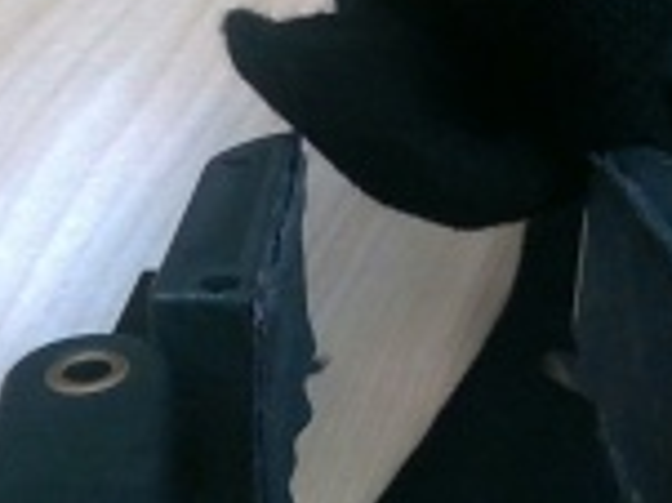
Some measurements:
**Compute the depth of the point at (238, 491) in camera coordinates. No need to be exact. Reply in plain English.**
I'd say 83 mm.

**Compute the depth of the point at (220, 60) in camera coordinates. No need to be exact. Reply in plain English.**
I'd say 254 mm.

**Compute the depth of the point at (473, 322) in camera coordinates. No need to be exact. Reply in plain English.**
I'd say 221 mm.

